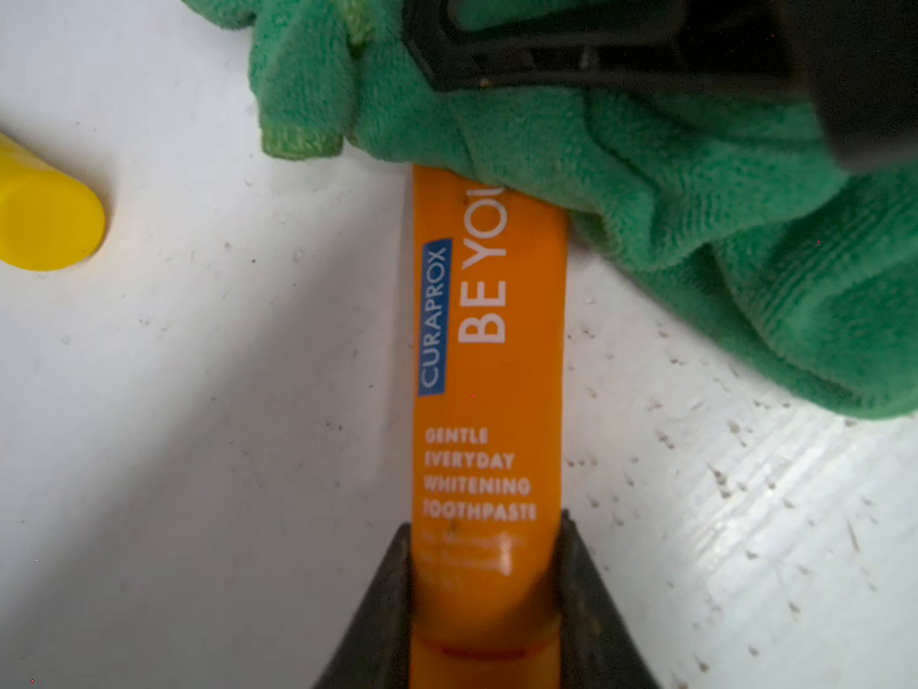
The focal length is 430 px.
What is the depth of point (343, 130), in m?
0.094
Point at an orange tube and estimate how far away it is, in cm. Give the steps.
Position in the image: (486, 351)
Opposite edges: (412, 427), (561, 428)
Size in the image = √((561 − 412)² + (428 − 427)²) = 149 px
Actual size ≈ 3.1 cm
Depth = focal length × actual size / size in the image = 430 × 3.1 / 149 = 8.9 cm
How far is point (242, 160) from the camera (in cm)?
13.0
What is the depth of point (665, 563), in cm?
9.5
